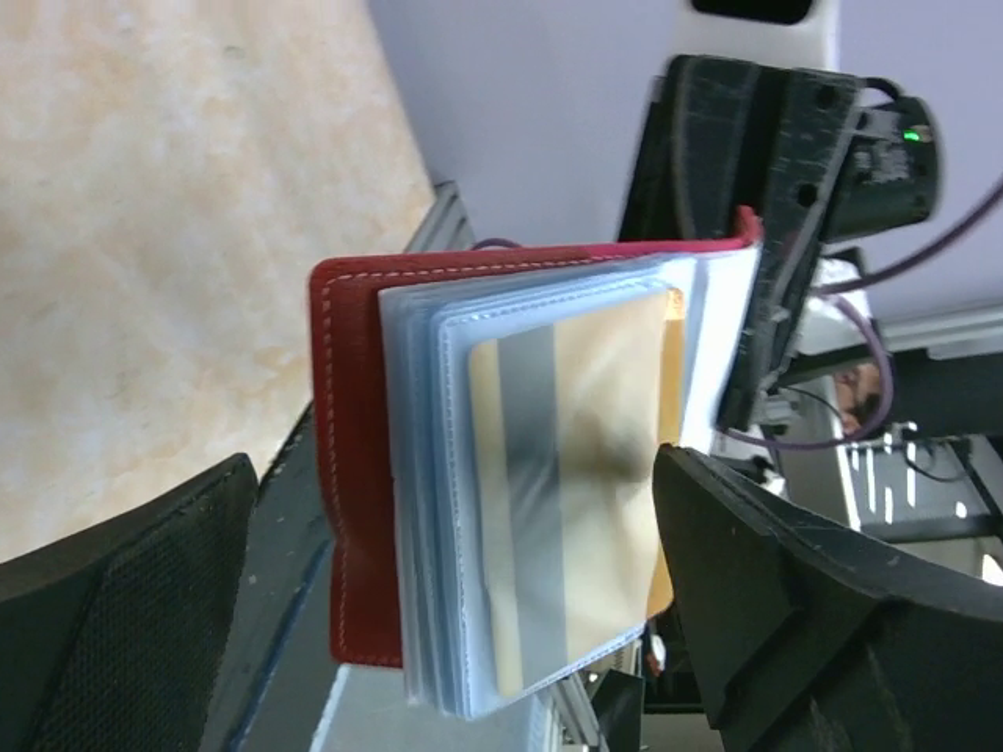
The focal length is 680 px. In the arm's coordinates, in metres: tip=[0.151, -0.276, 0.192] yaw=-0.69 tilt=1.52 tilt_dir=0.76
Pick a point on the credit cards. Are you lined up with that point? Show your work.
Credit cards: pixel (574, 470)
Where the gripper would land if lowered straight down: (464, 463)
Error right in the image ≈ 0.000 m
Error up in the image ≈ -0.006 m
Image right, in the arm's axes = (cos(yaw), sin(yaw)) = (cos(-0.69), sin(-0.69)) = (0.771, -0.637)
Image up, in the arm's axes = (-sin(yaw), cos(yaw)) = (0.637, 0.771)
Move = error right × image right + error up × image up = 0.000 × (0.771, -0.637) + (-0.006) × (0.637, 0.771) = (-0.004, -0.005) m
New position = tip + move = (0.151, -0.276) + (-0.004, -0.005) = (0.147, -0.281) m
Distance to move = √((-0.004)² + (-0.005)²) = 0.006 m
Lined up (within 0.02 m)? 0.006 < 0.02, so yes
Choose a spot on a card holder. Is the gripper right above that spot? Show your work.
Card holder: pixel (351, 470)
Where the gripper would land if lowered straight down: (464, 463)
Error right in the image ≈ -0.028 m
Error up in the image ≈ -0.012 m
Image right, in the arm's axes = (cos(yaw), sin(yaw)) = (cos(-0.69), sin(-0.69)) = (0.771, -0.637)
Image up, in the arm's axes = (-sin(yaw), cos(yaw)) = (0.637, 0.771)
Move = error right × image right + error up × image up = -0.028 × (0.771, -0.637) + (-0.012) × (0.637, 0.771) = (-0.029, 0.009) m
New position = tip + move = (0.151, -0.276) + (-0.029, 0.009) = (0.122, -0.267) m
Distance to move = √((-0.029)² + 0.009²) = 0.030 m
Lined up (within 0.02 m)? 0.030 ≥ 0.02, so no
